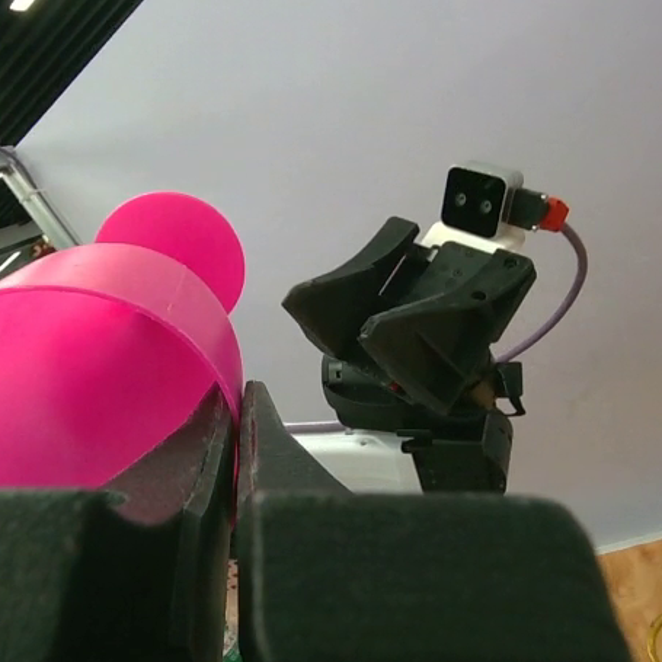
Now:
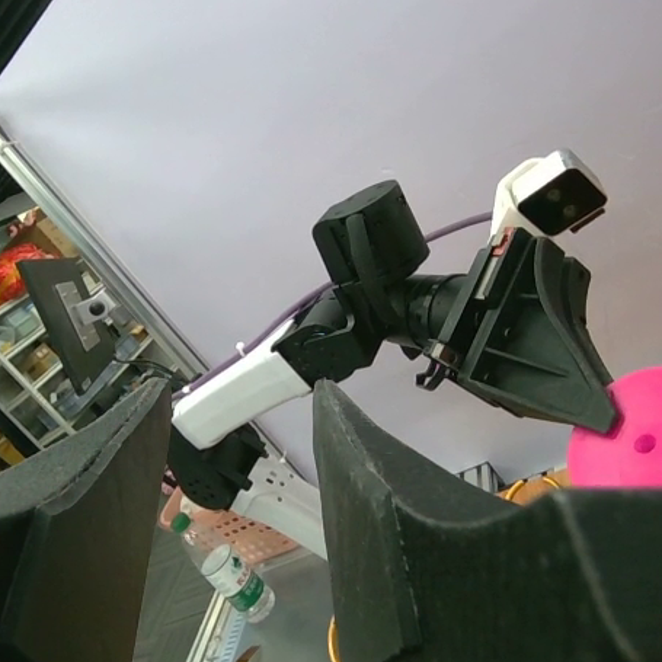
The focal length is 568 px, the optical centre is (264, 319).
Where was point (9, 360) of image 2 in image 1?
hidden
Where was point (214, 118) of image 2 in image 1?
[235, 185]
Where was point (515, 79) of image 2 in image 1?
[532, 175]
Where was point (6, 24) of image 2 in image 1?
[49, 55]
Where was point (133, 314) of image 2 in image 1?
hidden
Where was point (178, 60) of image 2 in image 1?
[204, 128]
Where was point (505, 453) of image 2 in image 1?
hidden
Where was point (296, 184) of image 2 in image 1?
[310, 254]
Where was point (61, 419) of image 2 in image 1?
hidden
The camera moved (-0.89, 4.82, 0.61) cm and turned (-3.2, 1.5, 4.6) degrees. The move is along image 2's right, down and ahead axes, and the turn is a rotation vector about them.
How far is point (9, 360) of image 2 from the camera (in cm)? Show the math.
Match in image 1: hidden, so can't triangulate
Depth ≈ 399.0 cm
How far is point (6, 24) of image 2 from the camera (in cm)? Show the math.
Match in image 1: (49, 55)
Lens distortion: small
Corrected for the turn = (49, 55) rotated by (3.2, -1.5, -4.6) degrees = (3, 32)
Shift in y = 32 - 24 = 8 px, too small to triangulate
Depth ≈ 294.0 cm
